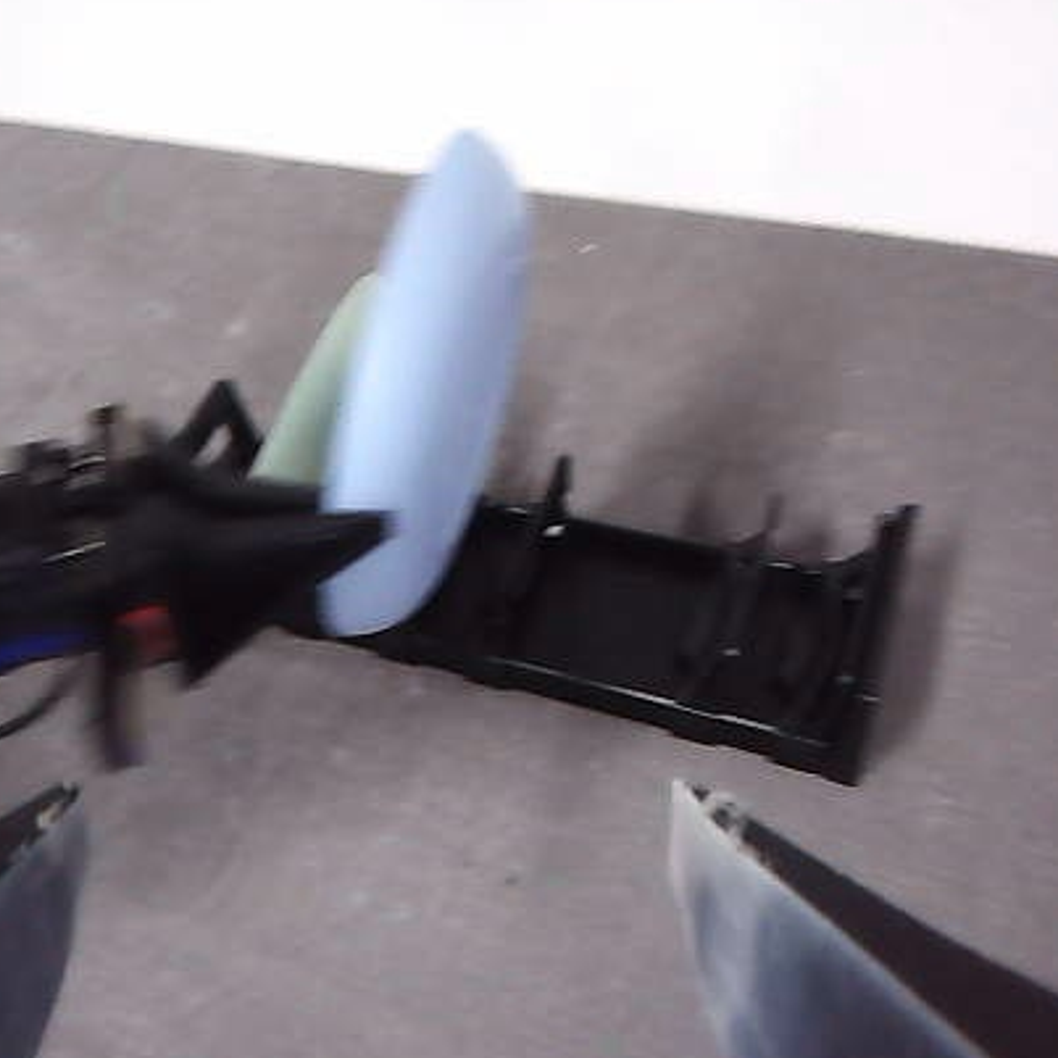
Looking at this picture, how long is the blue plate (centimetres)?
19.8 centimetres
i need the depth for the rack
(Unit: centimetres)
63.6 centimetres
